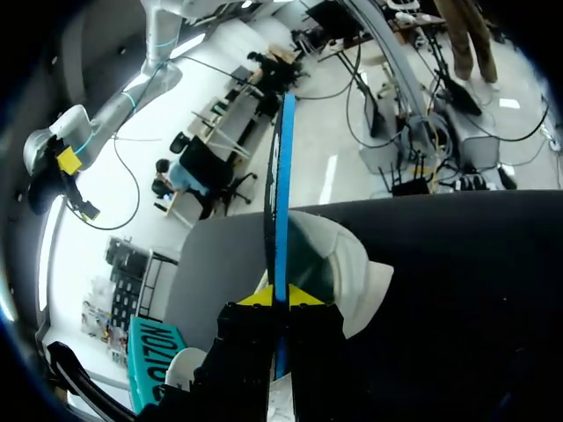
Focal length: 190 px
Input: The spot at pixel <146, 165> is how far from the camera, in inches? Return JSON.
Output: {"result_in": 90.0}
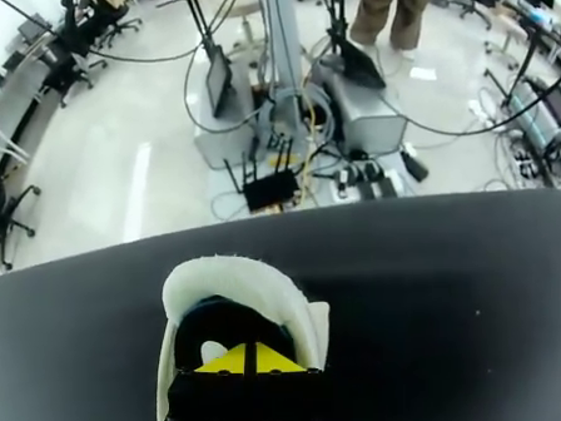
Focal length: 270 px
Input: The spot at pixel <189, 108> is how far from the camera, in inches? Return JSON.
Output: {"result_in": 56.4}
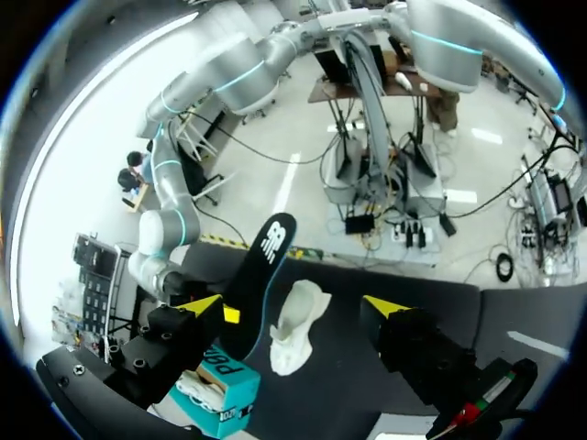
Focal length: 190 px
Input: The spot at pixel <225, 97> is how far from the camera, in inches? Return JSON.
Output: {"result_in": 12.2}
